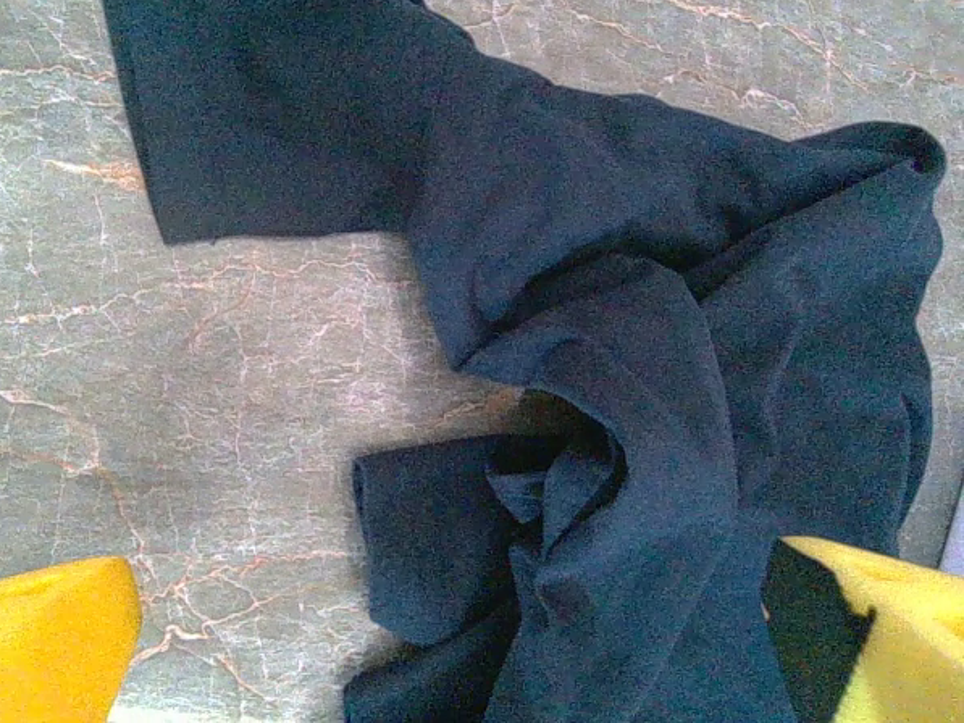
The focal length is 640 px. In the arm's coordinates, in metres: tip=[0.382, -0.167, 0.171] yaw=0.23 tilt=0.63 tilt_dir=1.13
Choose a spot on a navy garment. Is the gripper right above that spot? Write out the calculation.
Navy garment: at (609, 271)
Going straight down, the gripper lands at: (282, 443)
Offset right in the picture ≈ 0.109 m
Offset up in the picture ≈ 0.062 m
Picture right, in the arm's axes = (cos(yaw), sin(yaw)) = (cos(0.23), sin(0.23)) = (0.974, 0.228)
Picture up, in the arm's axes = (-sin(yaw), cos(yaw)) = (-0.228, 0.974)
Move = offset right × picture right + offset up × picture up = 0.109 × (0.974, 0.228) + 0.062 × (-0.228, 0.974) = (0.092, 0.085) m
New position = tip + move = (0.382, -0.167) + (0.092, 0.085) = (0.474, -0.082) m
Length of the move = √(0.092² + 0.085²) = 0.125 m
Lined up (within 0.02 m)? 0.125 ≥ 0.02, so no
